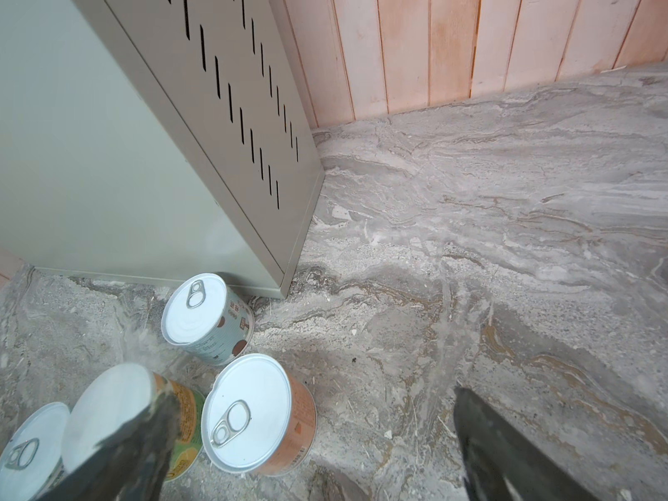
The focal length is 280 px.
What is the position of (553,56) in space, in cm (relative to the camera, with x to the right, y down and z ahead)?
(33.0, -27.4, 44.4)

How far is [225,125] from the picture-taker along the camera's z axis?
0.731 ft

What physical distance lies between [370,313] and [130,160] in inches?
9.69

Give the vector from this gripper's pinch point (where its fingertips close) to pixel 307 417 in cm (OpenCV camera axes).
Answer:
(-1.4, 7.9, 13.4)

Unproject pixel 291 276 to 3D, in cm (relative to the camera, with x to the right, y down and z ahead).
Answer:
(-5.4, 2.9, 33.8)

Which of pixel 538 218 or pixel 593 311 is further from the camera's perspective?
pixel 538 218

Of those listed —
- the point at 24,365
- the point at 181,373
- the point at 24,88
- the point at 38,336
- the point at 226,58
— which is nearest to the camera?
the point at 24,88

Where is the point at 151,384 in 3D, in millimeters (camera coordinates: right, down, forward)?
(-146, 100, 215)

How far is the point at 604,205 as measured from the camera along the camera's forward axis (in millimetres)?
304

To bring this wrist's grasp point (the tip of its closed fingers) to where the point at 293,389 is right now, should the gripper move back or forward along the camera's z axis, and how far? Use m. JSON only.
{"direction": "forward", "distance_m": 0.120}

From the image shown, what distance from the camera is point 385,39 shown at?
0.453 meters

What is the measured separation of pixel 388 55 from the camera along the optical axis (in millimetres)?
471

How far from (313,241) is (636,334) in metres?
0.304

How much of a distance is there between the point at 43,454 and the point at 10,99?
271 mm

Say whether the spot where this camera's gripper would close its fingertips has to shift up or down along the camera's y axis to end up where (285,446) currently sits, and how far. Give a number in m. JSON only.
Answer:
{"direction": "down", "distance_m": 0.081}

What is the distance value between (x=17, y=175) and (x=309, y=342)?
0.327 m

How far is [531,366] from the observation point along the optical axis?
0.780ft

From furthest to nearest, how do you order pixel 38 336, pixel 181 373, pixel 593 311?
pixel 38 336
pixel 181 373
pixel 593 311

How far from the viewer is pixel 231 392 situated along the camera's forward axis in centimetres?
21.9

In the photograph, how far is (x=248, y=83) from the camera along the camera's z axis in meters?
0.253

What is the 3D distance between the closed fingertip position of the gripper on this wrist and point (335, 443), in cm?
17.5

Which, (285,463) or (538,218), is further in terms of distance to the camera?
(538,218)

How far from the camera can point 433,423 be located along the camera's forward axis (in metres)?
0.231

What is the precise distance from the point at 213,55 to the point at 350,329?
25.8 cm

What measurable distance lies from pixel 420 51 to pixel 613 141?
0.928ft

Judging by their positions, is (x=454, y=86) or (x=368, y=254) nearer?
(x=368, y=254)

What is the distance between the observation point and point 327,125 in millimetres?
577
